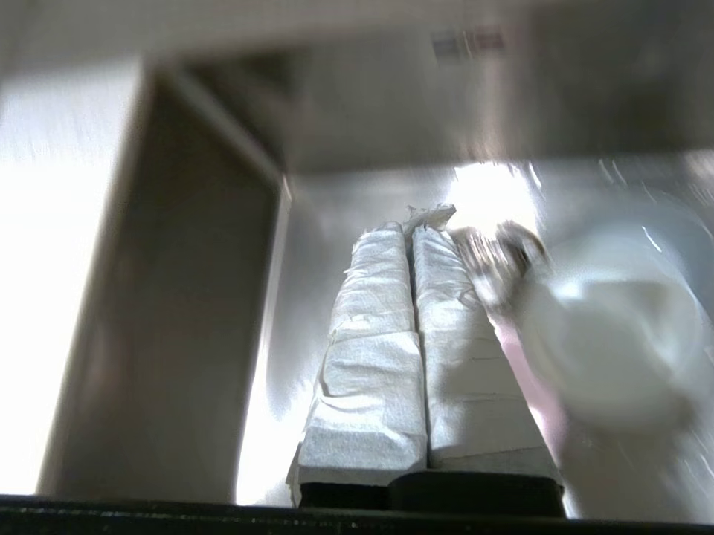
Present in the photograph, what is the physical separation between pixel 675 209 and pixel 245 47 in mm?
377

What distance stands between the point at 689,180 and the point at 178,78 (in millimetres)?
438

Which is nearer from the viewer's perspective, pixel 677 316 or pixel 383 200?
pixel 677 316

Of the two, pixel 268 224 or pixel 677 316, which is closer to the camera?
pixel 677 316

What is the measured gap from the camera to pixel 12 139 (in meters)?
0.400

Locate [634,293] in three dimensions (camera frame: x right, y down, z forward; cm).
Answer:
(20.8, 2.0, 35.8)

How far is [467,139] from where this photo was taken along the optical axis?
0.441 m

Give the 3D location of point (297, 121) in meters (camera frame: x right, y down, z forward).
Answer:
(-0.053, -0.131, 0.430)

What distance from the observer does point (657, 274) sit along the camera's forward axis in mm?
346

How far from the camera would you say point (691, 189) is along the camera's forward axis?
1.345 ft

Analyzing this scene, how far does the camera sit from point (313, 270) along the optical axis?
1.672ft

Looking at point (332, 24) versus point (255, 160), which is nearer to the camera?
point (332, 24)

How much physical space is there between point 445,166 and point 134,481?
38.8cm

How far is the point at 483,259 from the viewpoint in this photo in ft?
1.492

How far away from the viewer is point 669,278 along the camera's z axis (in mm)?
340

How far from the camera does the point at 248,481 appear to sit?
0.465 m

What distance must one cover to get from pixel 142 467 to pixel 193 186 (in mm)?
230

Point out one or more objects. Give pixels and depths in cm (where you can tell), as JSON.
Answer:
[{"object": "whitish bowl", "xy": [616, 326], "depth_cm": 36.2}, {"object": "pink bowl", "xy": [535, 386]}]
